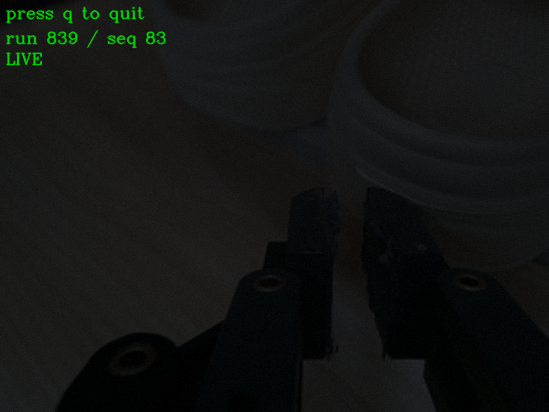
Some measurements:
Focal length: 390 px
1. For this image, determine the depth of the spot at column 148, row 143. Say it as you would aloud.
one hundred ninety-nine millimetres
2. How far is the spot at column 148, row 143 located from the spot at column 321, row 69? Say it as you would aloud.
ninety-eight millimetres
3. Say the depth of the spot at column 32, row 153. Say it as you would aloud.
two hundred ten millimetres
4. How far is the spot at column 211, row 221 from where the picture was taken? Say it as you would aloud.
one hundred sixty-six millimetres
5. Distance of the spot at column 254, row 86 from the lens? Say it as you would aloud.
one hundred forty-three millimetres
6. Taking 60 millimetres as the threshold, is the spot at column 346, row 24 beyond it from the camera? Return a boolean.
true
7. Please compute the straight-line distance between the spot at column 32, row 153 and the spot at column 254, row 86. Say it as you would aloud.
one hundred thirty-three millimetres
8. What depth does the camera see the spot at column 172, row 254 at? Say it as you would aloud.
one hundred sixty-one millimetres
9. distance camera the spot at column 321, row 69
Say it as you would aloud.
one hundred forty-four millimetres
